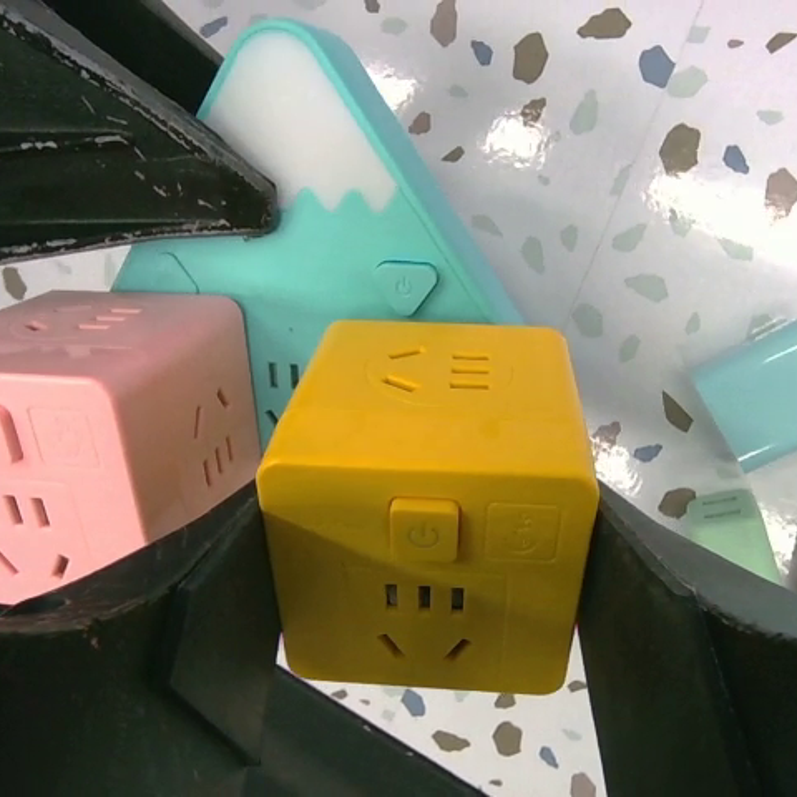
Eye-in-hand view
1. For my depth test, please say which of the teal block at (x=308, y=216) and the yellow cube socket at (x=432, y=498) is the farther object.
The teal block
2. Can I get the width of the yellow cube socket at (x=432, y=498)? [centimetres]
5.7 cm
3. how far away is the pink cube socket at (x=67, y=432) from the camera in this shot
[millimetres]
126 mm
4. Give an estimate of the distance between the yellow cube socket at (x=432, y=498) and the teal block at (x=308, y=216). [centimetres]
8.7 cm
